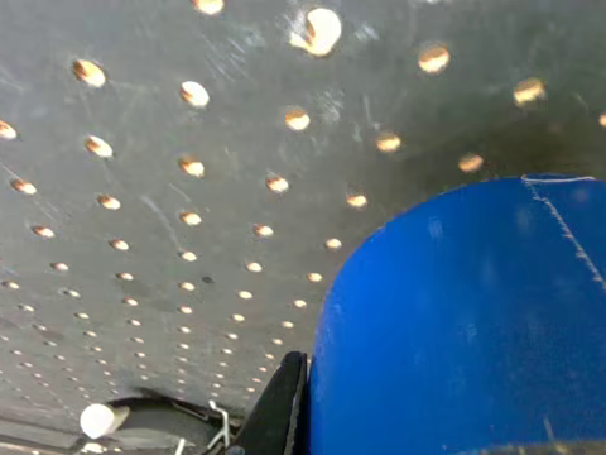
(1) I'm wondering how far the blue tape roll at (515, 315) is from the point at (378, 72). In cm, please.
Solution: 5.0
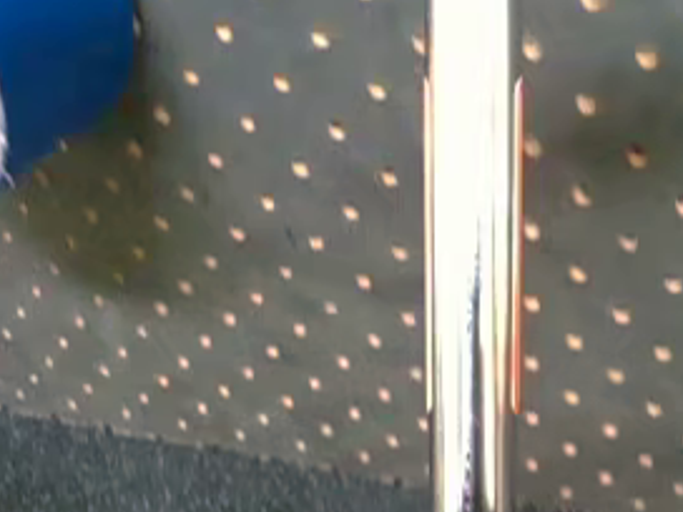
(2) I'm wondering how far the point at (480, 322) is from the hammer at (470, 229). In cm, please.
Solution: 0.9
